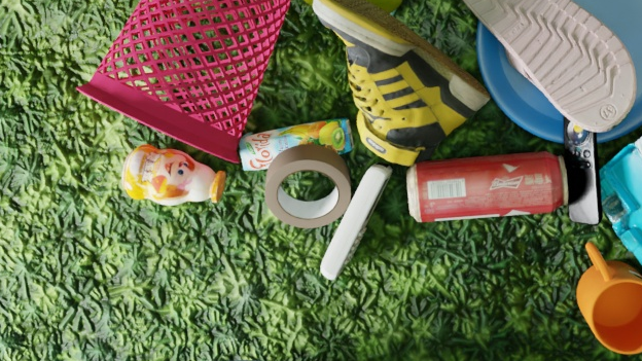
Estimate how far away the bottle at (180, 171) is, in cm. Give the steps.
Edges: (122, 168), (224, 187)
Actual size ~ 11.5 cm
Apparent size = sqrt((224 - 122)**2 + (187 - 168)**2) = 104 px
Focal length ~ 940 px
Distance = focal length * actual size / apparent size = 940 * 11.5 / 104 = 103.9 cm
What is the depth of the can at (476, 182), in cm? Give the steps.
Edges: (407, 192), (566, 180)
Actual size ~ 17.4 cm
Apparent size = sqrt((566 - 407)**2 + (192 - 180)**2) = 159 px
Distance = focal length * actual size / apparent size = 940 * 17.4 / 159 = 102.9 cm
